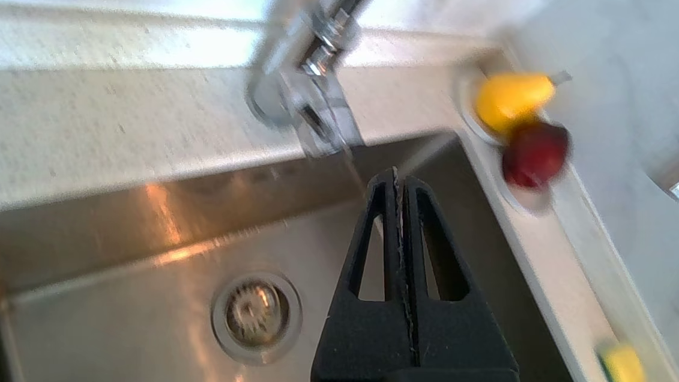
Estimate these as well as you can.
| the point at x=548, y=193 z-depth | 50.7 cm. |
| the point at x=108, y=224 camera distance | 30.6 cm. |
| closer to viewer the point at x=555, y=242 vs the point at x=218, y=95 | The point at x=218, y=95. |
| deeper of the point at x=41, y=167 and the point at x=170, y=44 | The point at x=170, y=44. |
